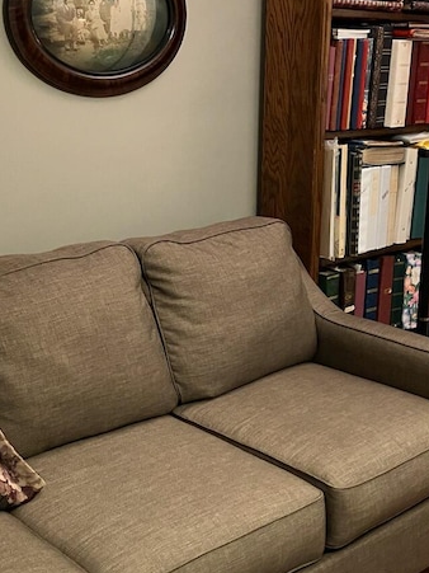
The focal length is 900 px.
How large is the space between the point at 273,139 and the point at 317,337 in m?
0.70

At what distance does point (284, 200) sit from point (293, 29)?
21.8 inches

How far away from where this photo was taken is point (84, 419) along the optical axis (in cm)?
218

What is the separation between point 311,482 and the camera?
6.70 feet

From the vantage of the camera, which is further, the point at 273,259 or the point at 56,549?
the point at 273,259

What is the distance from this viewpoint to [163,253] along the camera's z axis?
2.45 m

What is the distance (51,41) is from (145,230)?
67 cm

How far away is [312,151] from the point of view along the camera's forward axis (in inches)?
113

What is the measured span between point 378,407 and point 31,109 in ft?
4.06

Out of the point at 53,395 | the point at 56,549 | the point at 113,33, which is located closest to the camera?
the point at 56,549

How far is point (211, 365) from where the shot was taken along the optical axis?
2433 mm

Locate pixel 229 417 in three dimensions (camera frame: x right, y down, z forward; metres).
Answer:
(0.04, 0.33, 2.33)

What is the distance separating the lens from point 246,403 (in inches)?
94.6

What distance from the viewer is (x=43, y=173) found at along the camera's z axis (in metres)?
2.55

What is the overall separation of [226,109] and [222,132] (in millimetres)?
76

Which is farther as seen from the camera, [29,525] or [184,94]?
[184,94]

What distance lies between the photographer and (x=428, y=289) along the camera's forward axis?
120 inches

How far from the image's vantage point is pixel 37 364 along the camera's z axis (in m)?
2.08

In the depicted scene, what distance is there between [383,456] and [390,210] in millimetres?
1223

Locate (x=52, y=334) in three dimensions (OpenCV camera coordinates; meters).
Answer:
(-0.38, 0.11, 2.12)

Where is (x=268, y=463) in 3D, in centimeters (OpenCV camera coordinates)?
(13, 41, 211)

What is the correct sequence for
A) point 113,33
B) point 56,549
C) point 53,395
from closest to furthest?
point 56,549 → point 53,395 → point 113,33

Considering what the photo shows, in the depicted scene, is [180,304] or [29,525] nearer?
[29,525]
